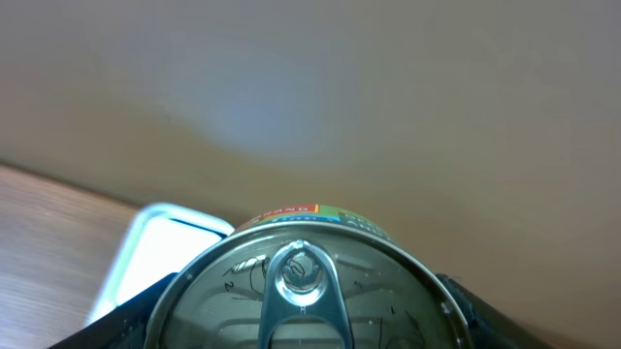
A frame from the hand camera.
The point at [517, 205] is how far from the camera?

roughly 10.3in

Please report the distance between the lens and the point at [327, 137].

roughly 9.8in

Does the point at [616, 221] appear deeper in the image than the point at [32, 218]? Return a boolean.

false

What's the straight distance from the point at [32, 218] over to the point at [616, 221]?

roughly 20.7in

